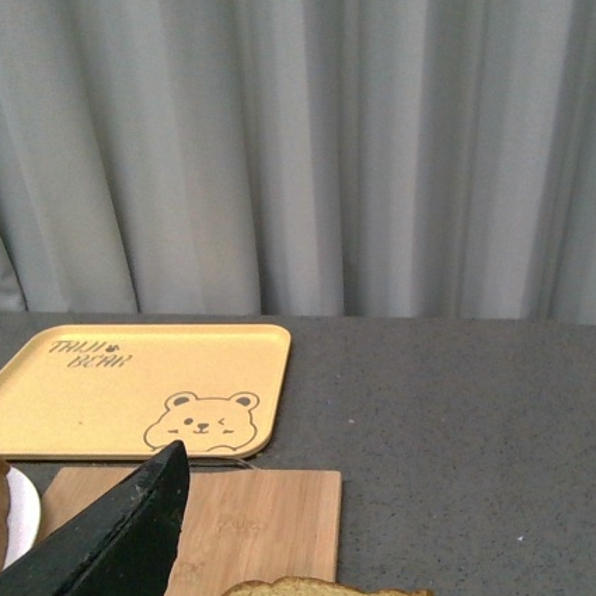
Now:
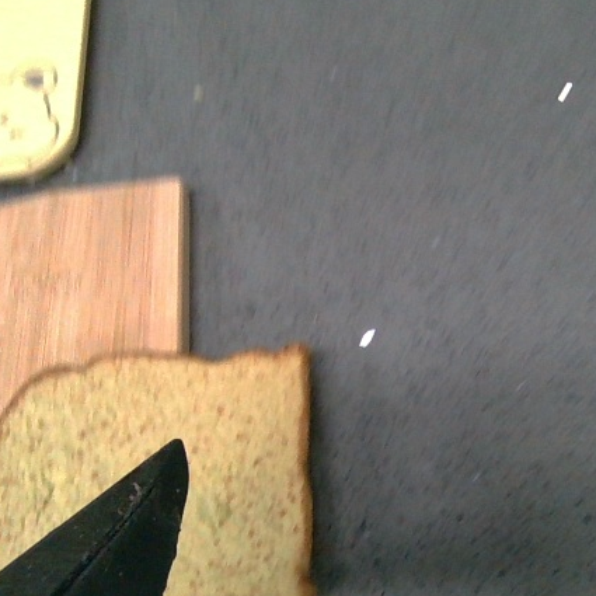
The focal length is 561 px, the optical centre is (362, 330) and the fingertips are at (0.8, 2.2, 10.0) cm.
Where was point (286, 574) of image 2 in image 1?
out of view
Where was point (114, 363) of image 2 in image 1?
[294, 584]
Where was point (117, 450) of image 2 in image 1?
out of view
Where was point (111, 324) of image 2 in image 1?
[285, 561]
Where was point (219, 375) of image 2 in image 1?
out of view
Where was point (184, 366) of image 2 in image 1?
[344, 593]
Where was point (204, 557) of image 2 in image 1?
out of view
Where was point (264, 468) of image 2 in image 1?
out of view
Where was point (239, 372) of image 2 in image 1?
out of view
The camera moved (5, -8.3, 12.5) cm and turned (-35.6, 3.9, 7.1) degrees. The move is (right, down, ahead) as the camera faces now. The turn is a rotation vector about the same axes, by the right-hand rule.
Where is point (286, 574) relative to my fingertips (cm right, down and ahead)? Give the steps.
Match in image 1: out of view, so can't triangulate
Estimated depth ≈ 22.2 cm
Right of the camera = (x - centre x) × depth / focal length = (286 - 362) × 22.2 / 561 = -3.0 cm
Down from the camera = (y - centre y) × depth / focal length = (574 - 330) × 22.2 / 561 = 9.7 cm
Offset = (right, down, depth) - fingertips = (-3.0, 9.7, 22.2) - (0.8, 2.2, 10.0) = (-3.8, 7.5, 12.2) cm
Would closing now pinch that exact spot? no
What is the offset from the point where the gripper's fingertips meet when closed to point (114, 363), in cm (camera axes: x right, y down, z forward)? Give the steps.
Match in image 1: (294, 584)
Lens distortion: small
Without the rotation = (294, 584) rotated by (35.6, -3.9, -7.1) degrees = (269, 228)
Shift in x = 269 - 114 = 155 px
Pixels from centre = 269 - 362 = -93 px
Depth = (focal length × move right - pixels from centre × move ahead) / shift = (561 × 5 - (-93) × 12.5) / 155 = (2805 - (-1162.5)) / 155 = 3967.5 / 155 = 25.6 cm
Right of the camera = (x - centre x) × depth / focal length = (114 - 362) × 25.6 / 561 = -11.3 cm
Down from the camera = (y - centre y) × depth / focal length = (363 - 330) × 25.6 / 561 = 1.5 cm
Offset = (right, down, depth) - fingertips = (-11.3, 1.5, 25.6) - (0.8, 2.2, 10.0) = (-12.1, -0.7, 15.6) cm
Would closing now pinch that exact spot? no
